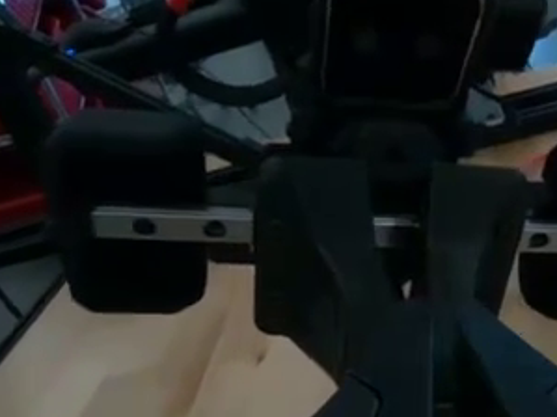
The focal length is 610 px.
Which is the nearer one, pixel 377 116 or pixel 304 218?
pixel 304 218

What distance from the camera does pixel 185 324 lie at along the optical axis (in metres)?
0.463

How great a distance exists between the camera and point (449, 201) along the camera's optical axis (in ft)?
0.538

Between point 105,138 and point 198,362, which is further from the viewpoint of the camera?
point 198,362

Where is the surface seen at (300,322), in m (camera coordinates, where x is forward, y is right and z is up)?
(0.175, 0.007, -0.033)

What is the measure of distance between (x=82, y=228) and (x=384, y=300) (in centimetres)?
9.0

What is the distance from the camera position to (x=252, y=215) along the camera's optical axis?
184 millimetres

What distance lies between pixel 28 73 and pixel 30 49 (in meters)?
0.026

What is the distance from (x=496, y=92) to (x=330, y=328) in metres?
0.523

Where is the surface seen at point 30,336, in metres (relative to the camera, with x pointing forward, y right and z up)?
(0.538, -0.204, -0.108)

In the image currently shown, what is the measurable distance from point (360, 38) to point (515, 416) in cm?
13.3

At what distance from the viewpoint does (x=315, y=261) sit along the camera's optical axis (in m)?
0.159

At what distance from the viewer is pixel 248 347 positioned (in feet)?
1.343

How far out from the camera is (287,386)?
360 mm

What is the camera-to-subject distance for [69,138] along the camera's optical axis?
0.558ft

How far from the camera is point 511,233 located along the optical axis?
0.162 metres

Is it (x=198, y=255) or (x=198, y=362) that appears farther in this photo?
(x=198, y=362)

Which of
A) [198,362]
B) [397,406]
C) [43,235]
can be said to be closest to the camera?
[397,406]

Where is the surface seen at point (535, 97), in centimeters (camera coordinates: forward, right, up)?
(56.9, 25.6, 11.1)

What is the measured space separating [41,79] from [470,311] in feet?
1.990

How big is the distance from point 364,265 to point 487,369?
8.1 centimetres

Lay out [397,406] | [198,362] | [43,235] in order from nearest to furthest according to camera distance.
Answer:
[397,406] < [198,362] < [43,235]

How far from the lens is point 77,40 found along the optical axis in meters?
0.937
